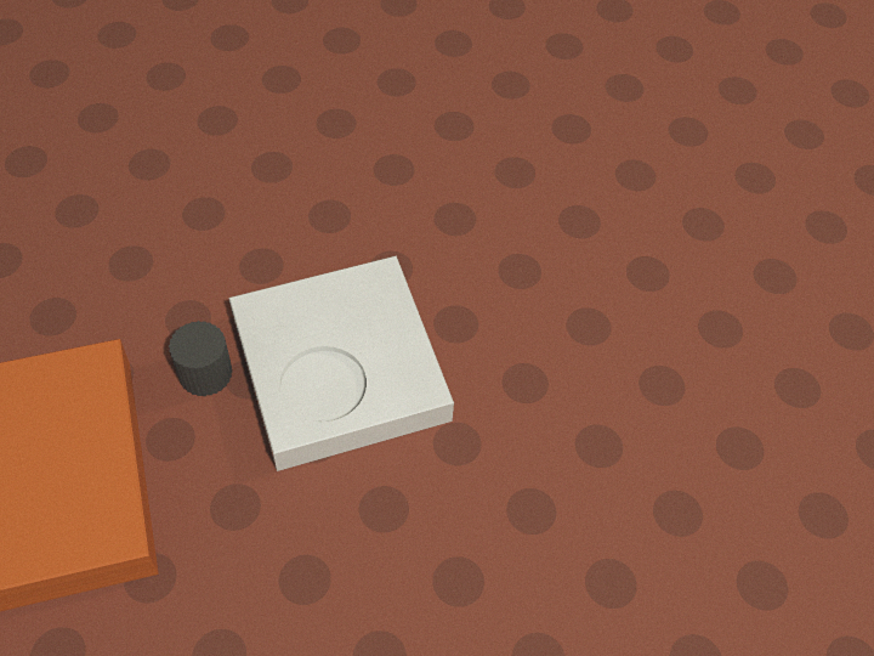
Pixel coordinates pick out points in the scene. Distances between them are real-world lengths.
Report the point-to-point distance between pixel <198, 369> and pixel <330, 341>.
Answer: 0.055 meters.
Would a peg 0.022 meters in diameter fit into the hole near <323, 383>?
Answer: Yes.
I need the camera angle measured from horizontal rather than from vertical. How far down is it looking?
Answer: 57°.
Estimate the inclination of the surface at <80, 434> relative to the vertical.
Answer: 90°.
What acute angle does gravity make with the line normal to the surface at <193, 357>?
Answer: 0°.
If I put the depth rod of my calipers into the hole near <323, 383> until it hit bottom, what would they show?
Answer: 0.004 meters.
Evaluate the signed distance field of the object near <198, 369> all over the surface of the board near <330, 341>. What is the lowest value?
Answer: 0.006 meters.
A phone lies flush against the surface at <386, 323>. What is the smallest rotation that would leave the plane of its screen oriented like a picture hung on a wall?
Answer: 90°.
